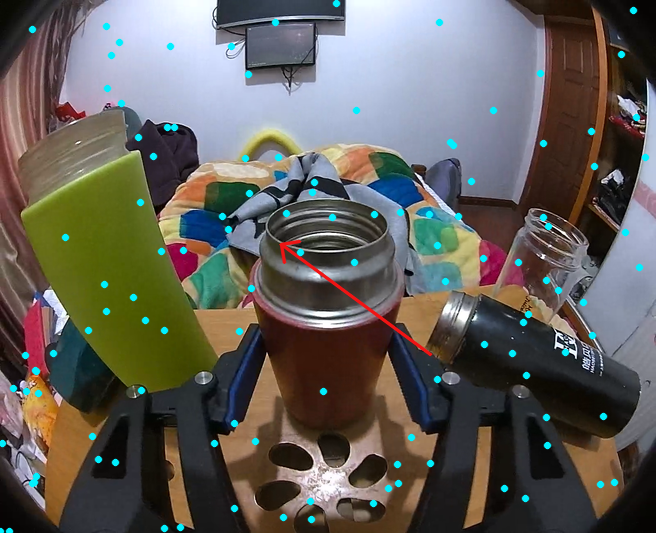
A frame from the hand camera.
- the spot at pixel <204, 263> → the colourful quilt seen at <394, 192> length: 50.1cm
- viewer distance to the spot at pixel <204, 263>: 40.2cm
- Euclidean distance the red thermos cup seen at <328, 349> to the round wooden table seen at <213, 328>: 16.3cm
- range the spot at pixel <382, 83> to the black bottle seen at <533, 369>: 167.4cm
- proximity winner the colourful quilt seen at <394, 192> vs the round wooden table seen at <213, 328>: the round wooden table
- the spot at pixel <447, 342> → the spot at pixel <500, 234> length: 188.9cm
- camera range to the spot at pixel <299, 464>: 12.4cm
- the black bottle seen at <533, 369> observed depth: 10.9cm
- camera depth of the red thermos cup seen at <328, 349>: 8.2cm
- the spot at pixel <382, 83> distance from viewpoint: 125.5cm
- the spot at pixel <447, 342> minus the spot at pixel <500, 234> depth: -142.0cm
